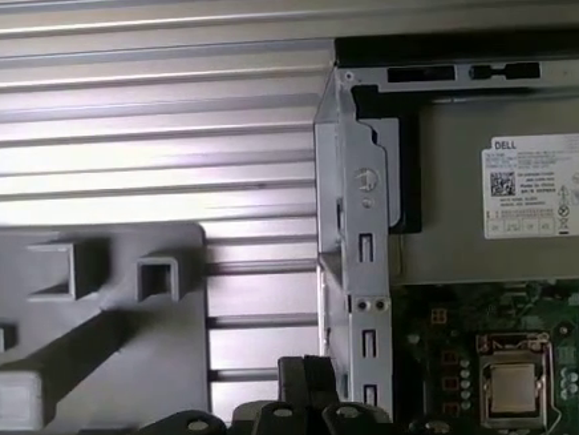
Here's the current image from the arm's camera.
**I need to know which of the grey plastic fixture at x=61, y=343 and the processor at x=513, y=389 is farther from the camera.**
processor

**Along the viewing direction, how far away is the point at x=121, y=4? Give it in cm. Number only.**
37

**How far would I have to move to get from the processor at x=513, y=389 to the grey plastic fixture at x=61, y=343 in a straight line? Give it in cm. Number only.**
30

